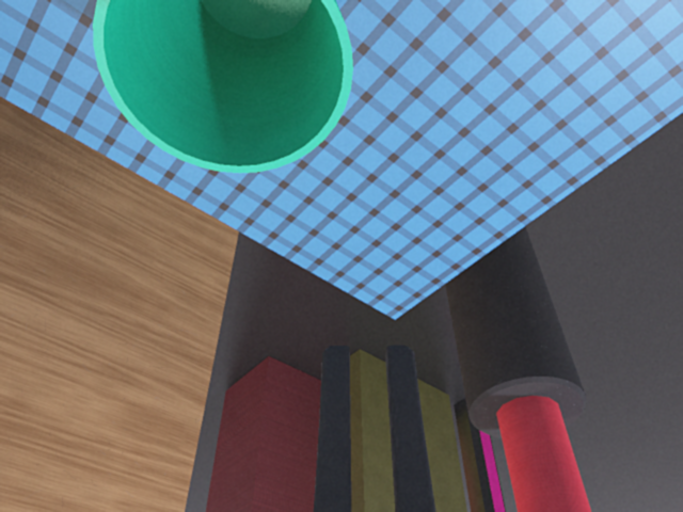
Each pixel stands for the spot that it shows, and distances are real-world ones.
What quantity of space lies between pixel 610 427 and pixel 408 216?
6.490ft

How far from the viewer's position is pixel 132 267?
2.204 feet

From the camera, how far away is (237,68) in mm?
243

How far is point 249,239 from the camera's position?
4.535 feet

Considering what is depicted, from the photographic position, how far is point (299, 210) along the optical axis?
334 mm

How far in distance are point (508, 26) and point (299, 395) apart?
153.3cm

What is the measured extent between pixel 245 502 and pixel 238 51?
1.366m

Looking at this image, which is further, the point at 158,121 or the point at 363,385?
the point at 363,385

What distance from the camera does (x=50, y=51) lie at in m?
0.268

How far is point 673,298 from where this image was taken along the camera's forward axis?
1529 millimetres

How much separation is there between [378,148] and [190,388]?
424 mm

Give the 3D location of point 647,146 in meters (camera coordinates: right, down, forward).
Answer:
(0.640, -0.229, 1.202)

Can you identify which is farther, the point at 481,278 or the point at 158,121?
the point at 481,278

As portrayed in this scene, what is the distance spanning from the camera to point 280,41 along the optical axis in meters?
0.255

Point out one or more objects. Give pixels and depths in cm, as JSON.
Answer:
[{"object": "cup", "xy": [226, 76], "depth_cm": 23.8}]

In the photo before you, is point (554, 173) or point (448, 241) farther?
point (448, 241)

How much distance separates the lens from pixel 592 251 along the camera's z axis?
1410 millimetres

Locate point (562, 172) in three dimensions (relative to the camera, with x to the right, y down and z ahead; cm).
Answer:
(12.1, -4.6, 31.5)
